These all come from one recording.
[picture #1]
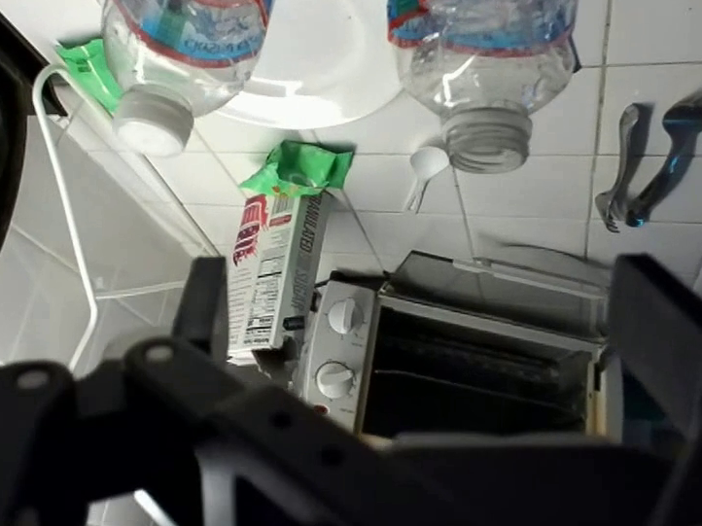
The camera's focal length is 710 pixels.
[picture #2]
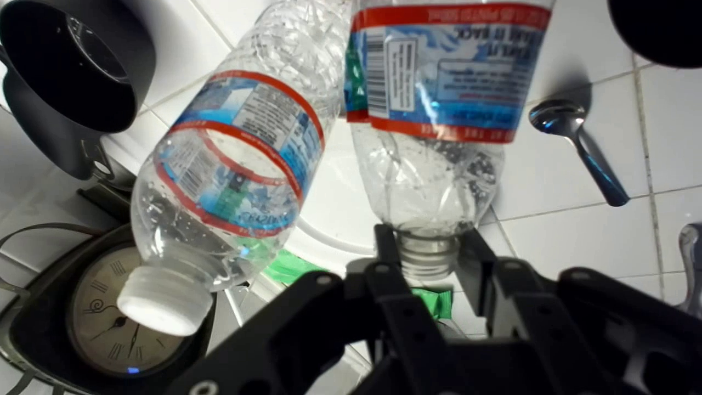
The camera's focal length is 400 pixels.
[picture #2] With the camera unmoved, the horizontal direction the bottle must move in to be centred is right.
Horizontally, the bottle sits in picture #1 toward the left.
